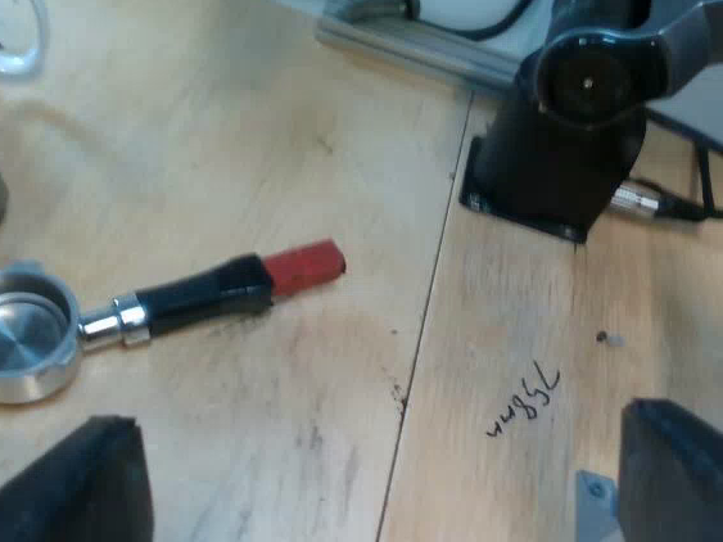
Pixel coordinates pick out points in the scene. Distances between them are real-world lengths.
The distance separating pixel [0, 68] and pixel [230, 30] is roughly 0.180 metres.
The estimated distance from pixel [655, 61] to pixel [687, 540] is 0.335 metres.
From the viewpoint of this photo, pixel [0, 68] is 0.497 metres away.
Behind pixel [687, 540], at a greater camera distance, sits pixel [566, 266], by 0.435 metres.
